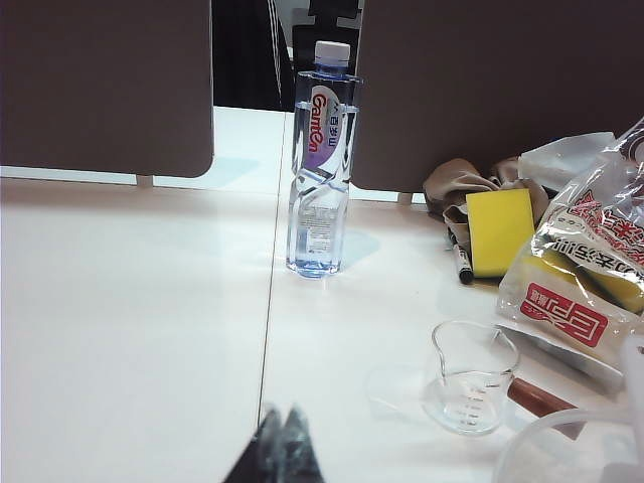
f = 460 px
Fingertips to the cup, what's the distance? Round it. -> 27 centimeters
How far to go forward till I'm level with the bottle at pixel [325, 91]? Round it. -> 36 centimeters
